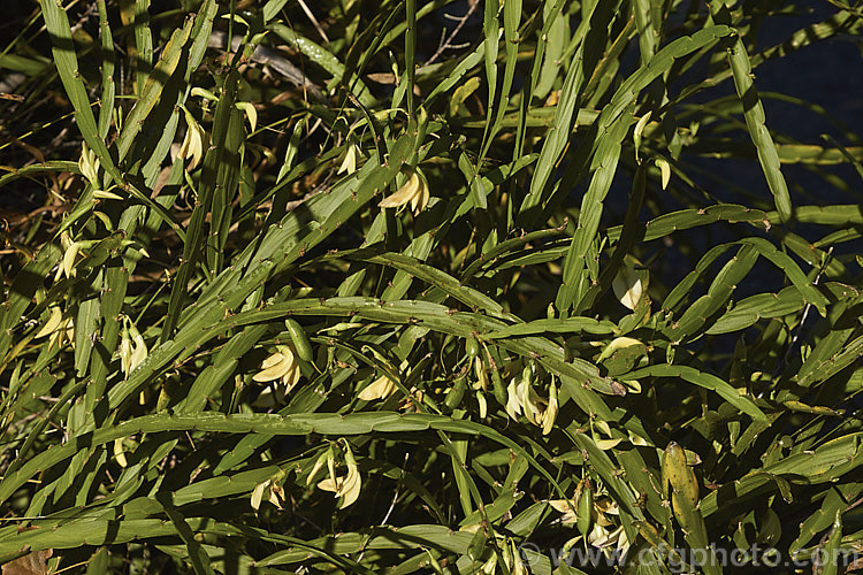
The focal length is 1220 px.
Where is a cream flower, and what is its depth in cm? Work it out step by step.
Position in the image: (343, 481)
Endpoints: (343, 508), (345, 442)
Span in pixels = sqrt((345 - 343)**2 + (508 - 442)**2) = 66 px
Real span ~ 2.6 cm
Depth = focal length * real span / span in pixels = 1220 * 2.6 / 66 = 48.1 cm
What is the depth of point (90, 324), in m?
0.521
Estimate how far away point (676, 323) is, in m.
0.512
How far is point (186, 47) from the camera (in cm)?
50.2
